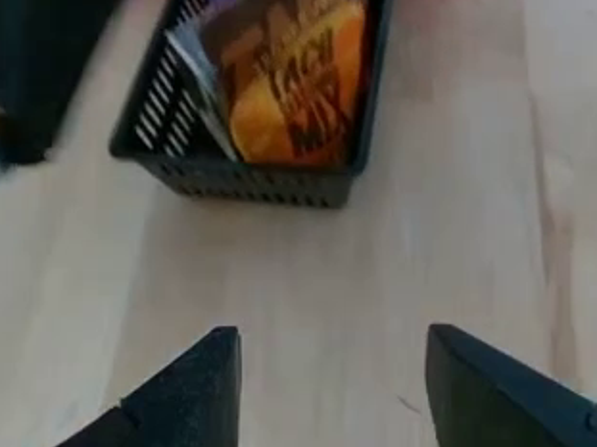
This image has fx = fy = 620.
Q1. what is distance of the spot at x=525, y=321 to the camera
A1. 0.258 meters

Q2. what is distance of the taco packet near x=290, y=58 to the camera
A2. 0.234 meters

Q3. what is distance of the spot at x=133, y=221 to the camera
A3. 0.310 meters

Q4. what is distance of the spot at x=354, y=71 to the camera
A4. 0.264 meters

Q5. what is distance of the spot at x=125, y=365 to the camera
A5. 0.272 meters

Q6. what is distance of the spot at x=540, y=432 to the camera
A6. 0.069 meters

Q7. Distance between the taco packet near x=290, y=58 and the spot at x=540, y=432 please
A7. 0.188 meters

